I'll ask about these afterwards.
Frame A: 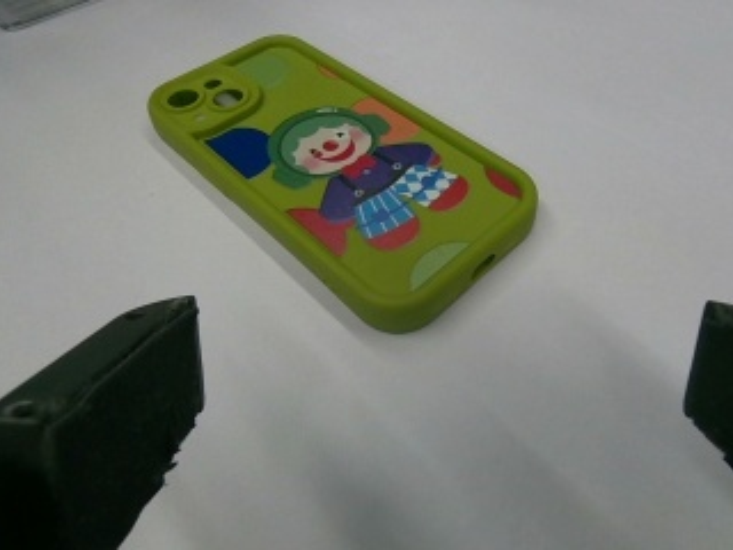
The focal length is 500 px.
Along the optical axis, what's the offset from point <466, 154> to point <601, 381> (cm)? Approximately -4.2 cm
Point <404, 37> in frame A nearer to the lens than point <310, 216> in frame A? No
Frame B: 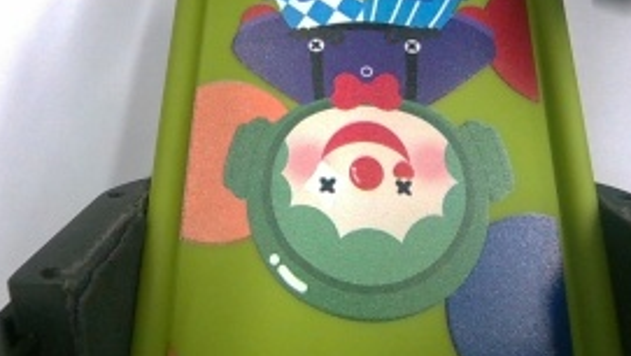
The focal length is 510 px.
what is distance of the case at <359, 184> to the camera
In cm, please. Approximately 7.1 cm
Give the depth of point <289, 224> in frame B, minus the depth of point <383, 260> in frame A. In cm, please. -8.1 cm
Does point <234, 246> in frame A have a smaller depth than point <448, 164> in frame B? No
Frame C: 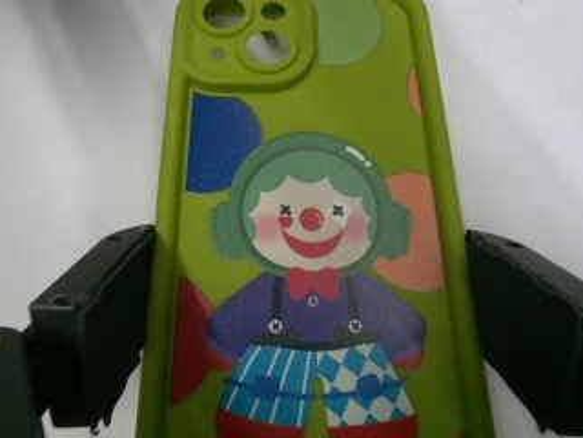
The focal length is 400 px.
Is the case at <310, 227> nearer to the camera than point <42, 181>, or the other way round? The case at <310, 227>
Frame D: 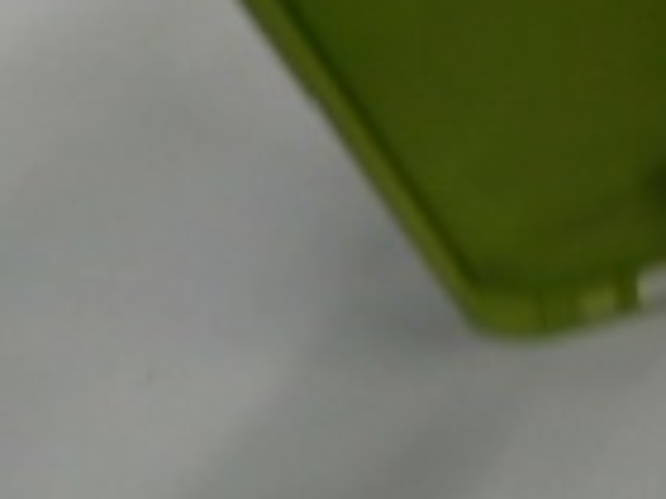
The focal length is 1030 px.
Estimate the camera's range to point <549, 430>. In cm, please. Approximately 23.0 cm
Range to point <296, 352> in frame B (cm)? Approximately 6.5 cm
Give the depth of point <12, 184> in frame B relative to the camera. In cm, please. Approximately 16.5 cm
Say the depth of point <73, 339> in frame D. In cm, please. Approximately 21.8 cm
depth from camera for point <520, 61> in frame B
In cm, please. Approximately 7.7 cm
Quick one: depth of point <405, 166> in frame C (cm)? Approximately 8.9 cm
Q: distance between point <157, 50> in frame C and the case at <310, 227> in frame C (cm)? Approximately 8.1 cm
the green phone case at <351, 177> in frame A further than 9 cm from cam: Yes
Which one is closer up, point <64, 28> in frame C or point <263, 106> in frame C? Point <263, 106> in frame C
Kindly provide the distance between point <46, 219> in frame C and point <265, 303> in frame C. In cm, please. Approximately 6.9 cm
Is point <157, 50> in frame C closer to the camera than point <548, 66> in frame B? No
